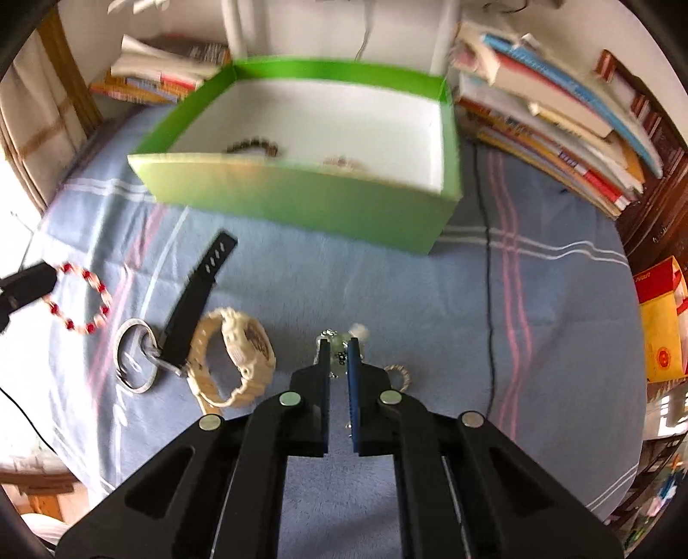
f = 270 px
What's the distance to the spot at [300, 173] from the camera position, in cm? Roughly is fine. 15 cm.
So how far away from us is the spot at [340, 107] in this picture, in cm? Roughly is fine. 28 cm.
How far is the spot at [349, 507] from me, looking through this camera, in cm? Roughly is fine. 13 cm.
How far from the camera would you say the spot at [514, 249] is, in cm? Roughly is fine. 21 cm.
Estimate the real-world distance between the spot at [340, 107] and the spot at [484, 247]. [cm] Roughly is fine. 24 cm.
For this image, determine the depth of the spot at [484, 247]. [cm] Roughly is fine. 21 cm.
